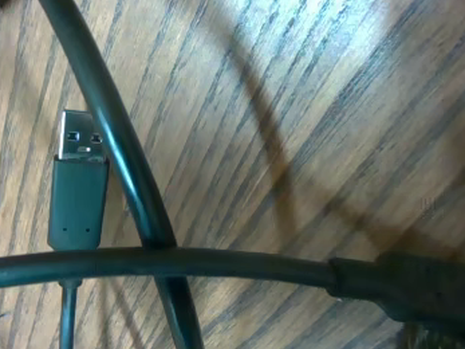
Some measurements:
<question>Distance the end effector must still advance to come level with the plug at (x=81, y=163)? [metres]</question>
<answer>Roughly 0.034 metres.</answer>
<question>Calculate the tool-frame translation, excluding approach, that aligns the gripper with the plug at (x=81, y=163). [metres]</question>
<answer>It's 0.033 metres to the left and 0.024 metres up in the gripper's frame.</answer>
